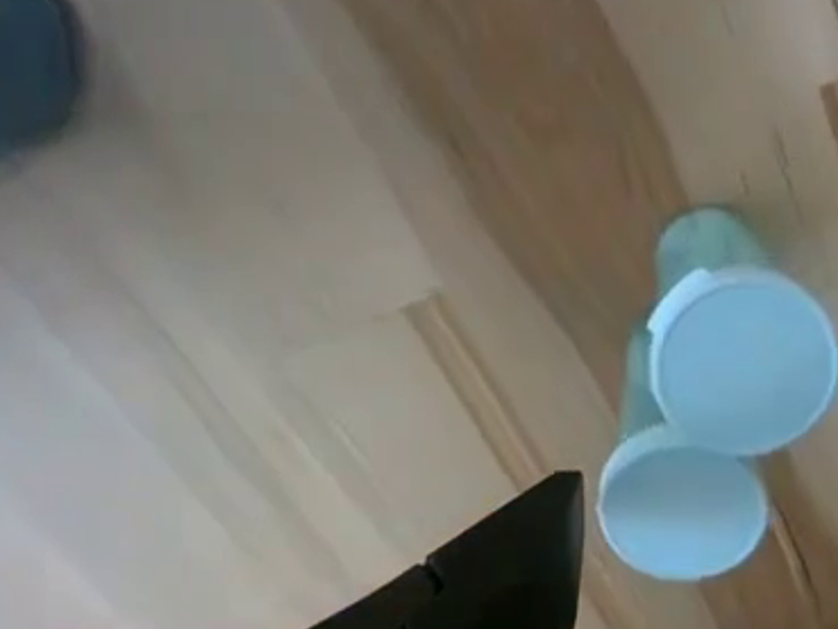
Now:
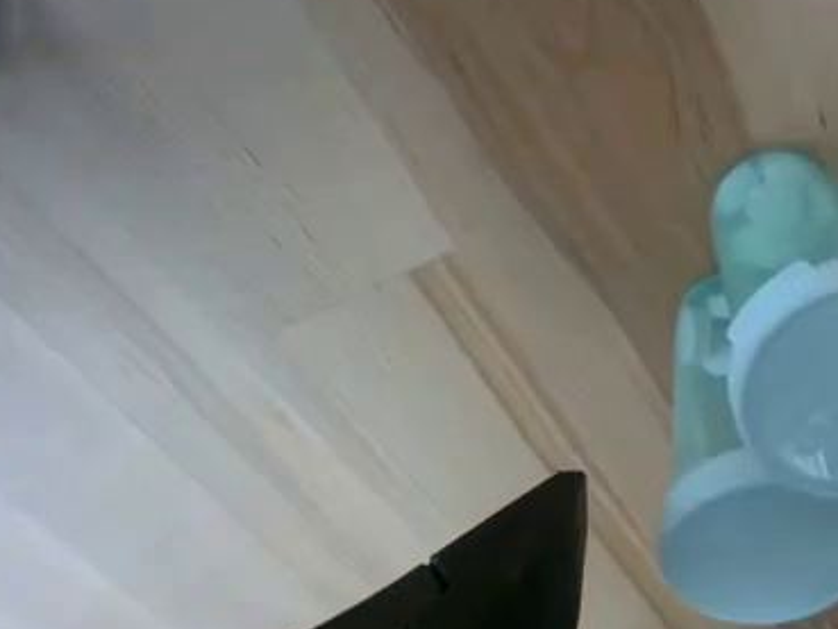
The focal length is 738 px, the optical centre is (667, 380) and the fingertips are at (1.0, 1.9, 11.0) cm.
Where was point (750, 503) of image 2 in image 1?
[670, 462]
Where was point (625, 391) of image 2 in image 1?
[586, 417]
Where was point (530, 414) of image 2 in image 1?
[503, 437]
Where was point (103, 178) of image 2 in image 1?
[153, 226]
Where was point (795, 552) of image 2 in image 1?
[709, 508]
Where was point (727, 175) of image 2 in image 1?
[669, 228]
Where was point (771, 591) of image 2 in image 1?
[696, 546]
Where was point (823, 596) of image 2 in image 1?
[737, 550]
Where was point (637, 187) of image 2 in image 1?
[596, 238]
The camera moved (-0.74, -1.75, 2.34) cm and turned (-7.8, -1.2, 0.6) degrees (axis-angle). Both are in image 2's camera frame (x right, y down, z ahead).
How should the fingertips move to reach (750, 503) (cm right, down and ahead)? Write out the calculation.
In image 1: (670, 462)
Lens distortion: small
Without the rotation = (670, 462) rotated by (7.8, 1.2, -0.6) degrees = (686, 361)
Shift in y = 361 − 503 = -142 px
Pixels from centre = 361 − 380 = -19 px
Depth = (focal length × move down − pixels from centre × move ahead) / shift = (738 × (-1.75) − (-19) × 2.34) / (-142) = (-1291.5 − (-44.46)) / (-142) = -1247.04 / (-142) = 8.8 cm
Right of the camera = (x − centre x) × depth / focal length = (750 − 667) × 8.8 / 738 = 1.0 cm
Down from the camera = (y − centre y) × depth / focal length = (503 − 380) × 8.8 / 738 = 1.5 cm
Offset = (right, down, depth) − fingertips = (1.0, 1.5, 8.8) − (1.0, 1.9, 11.0) = (0.0, -0.4, -2.2) cm
If I closed now, would that point be between the fingertips? maybe
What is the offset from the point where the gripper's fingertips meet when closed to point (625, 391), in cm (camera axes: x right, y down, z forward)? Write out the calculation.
In image 1: (586, 417)
Lens distortion: small
Without the rotation = (586, 417) rotated by (7.8, 1.2, -0.6) degrees = (601, 317)
Shift in y = 317 − 391 = -74 px
Pixels from centre = 317 − 380 = -63 px
Depth = (focal length × move down − pixels from centre × move ahead) / shift = (738 × (-1.75) − (-63) × 2.34) / (-74) = (-1291.5 − (-147.42)) / (-74) = -1144.08 / (-74) = 15.5 cm
Right of the camera = (x − centre x) × depth / focal length = (625 − 667) × 15.5 / 738 = -0.9 cm
Down from the camera = (y − centre y) × depth / focal length = (391 − 380) × 15.5 / 738 = 0.2 cm
Offset = (right, down, depth) − fingertips = (-0.9, 0.2, 15.5) − (1.0, 1.9, 11.0) = (-1.9, -1.7, 4.5) cm
If I closed now, would that point be between the fingertips? no
